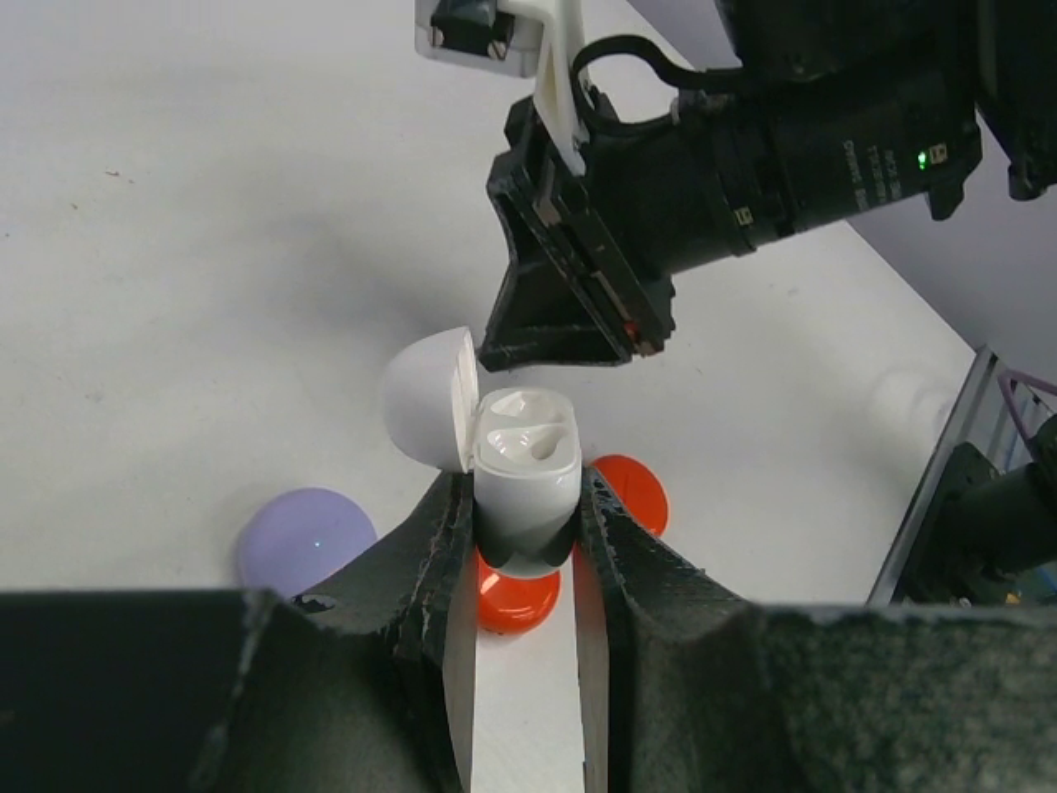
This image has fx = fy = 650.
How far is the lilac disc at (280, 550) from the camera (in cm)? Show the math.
Real span ≈ 4.7 cm
Endpoints: (241, 577), (354, 502)
Span in the image = √((354 − 241)² + (577 − 502)²) = 136 px
Depth = focal length × real span / span in the image = 650 × 4.7 / 136 = 22.5 cm
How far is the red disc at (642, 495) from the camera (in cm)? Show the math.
Real span ≈ 4.3 cm
Endpoints: (611, 454), (666, 525)
Span in the image = √((666 − 611)² + (525 − 454)²) = 90 px
Depth = focal length × real span / span in the image = 650 × 4.3 / 90 = 31.1 cm
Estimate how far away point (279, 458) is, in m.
0.261
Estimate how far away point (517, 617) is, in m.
0.253
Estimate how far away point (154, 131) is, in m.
0.318
